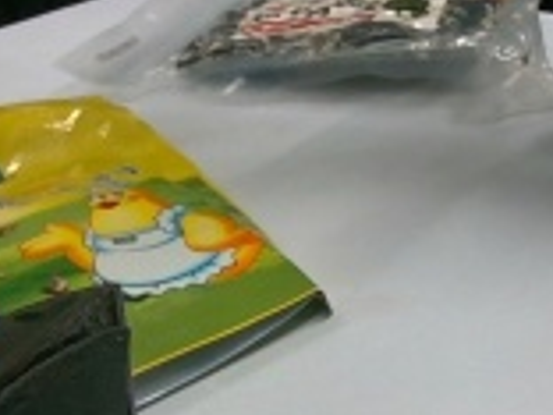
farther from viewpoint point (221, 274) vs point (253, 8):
Point (253, 8)
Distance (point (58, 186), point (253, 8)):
23.2cm
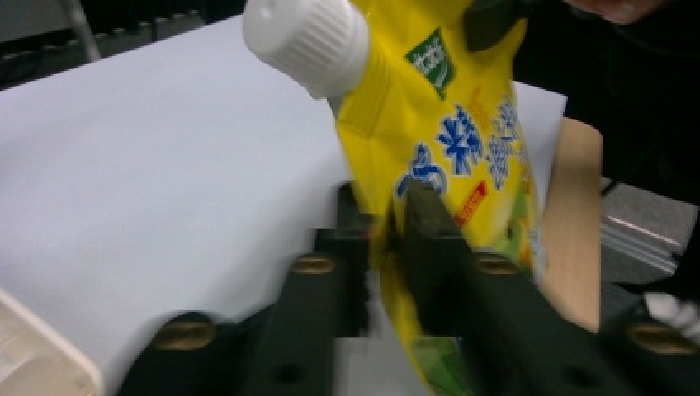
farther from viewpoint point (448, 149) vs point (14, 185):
Point (14, 185)
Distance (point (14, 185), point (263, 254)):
19.6cm
